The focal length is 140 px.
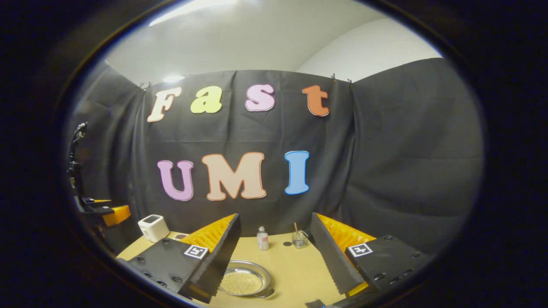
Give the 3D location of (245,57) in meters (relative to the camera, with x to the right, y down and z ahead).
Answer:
(-0.498, -1.905, 1.847)

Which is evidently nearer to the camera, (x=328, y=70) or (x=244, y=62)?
(x=328, y=70)

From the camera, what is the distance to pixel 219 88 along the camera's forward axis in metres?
0.811

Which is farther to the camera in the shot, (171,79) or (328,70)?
(328,70)

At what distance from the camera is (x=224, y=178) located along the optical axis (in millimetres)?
782

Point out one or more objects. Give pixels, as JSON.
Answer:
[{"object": "grain-filled metal pot", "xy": [244, 283]}, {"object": "table", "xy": [293, 268]}, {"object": "toaster", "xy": [153, 228]}]

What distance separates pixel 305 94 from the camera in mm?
902

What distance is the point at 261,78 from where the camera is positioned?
0.873 metres

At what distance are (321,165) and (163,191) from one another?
1097 mm

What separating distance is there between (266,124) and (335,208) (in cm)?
86.4

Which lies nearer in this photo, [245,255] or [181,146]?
[245,255]

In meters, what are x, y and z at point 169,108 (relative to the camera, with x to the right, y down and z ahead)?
(-0.718, -0.364, 0.717)

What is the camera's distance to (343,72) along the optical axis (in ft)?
3.657

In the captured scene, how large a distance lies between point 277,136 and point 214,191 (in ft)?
1.788

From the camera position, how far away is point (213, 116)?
79.1 cm

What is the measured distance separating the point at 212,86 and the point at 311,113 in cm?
72.3

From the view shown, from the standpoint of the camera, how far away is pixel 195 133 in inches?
29.83

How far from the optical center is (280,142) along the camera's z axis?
2.800ft
